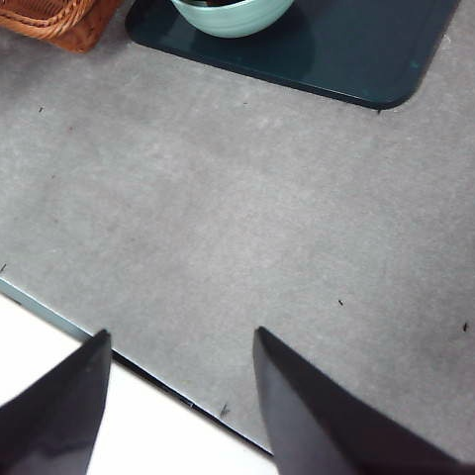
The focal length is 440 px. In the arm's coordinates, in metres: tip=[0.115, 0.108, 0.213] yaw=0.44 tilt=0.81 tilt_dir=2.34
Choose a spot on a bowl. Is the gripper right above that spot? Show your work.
Bowl: pixel (232, 15)
Going straight down, the gripper lands at: (272, 387)
Gap right in the image ≈ -0.003 m
Gap up in the image ≈ 0.254 m
Image right, in the arm's axes = (cos(yaw), sin(yaw)) = (cos(0.44), sin(0.44)) = (0.905, 0.426)
Image up, in the arm's axes = (-sin(yaw), cos(yaw)) = (-0.426, 0.905)
Move = gap right * image right + gap up * image up = -0.003 * (0.905, 0.426) + 0.254 * (-0.426, 0.905) = (-0.111, 0.229) m
New position = tip + move = (0.115, 0.108) + (-0.111, 0.229) = (0.004, 0.337) m
Length of the move = sqrt((-0.111)^2 + 0.229^2) = 0.254 m
Lined up (within 0.02 m)? 0.254 >= 0.02, so no
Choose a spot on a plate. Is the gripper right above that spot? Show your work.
Plate: pixel (350, 50)
Going straight down, the gripper lands at: (272, 387)
Gap right in the image ≈ 0.080 m
Gap up in the image ≈ 0.252 m
Image right, in the arm's axes = (cos(yaw), sin(yaw)) = (cos(0.44), sin(0.44)) = (0.905, 0.426)
Image up, in the arm's axes = (-sin(yaw), cos(yaw)) = (-0.426, 0.905)
Move = gap right * image right + gap up * image up = 0.080 * (0.905, 0.426) + 0.252 * (-0.426, 0.905) = (-0.035, 0.262) m
New position = tip + move = (0.115, 0.108) + (-0.035, 0.262) = (0.080, 0.370) m
Length of the move = sqrt((-0.035)^2 + 0.262^2) = 0.264 m
Lined up (within 0.02 m)? 0.264 >= 0.02, so no
